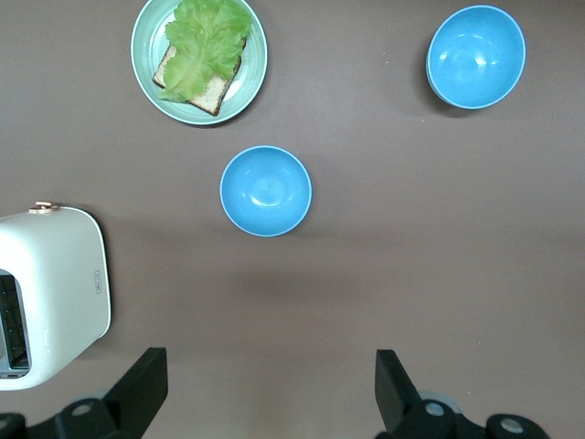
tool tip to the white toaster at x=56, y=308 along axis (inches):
11.7
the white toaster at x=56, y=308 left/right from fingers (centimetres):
left 30.8
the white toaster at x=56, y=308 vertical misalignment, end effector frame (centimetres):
down 7.7
